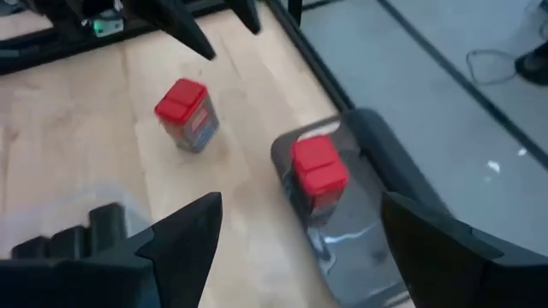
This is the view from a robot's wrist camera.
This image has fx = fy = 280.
the red-topped spice box at pixel (183, 110) lateral offset from the jaws = 0.125 meters to the left.
forward reach from the gripper tips to the red-topped spice box at pixel (183, 110) = 0.239 meters.
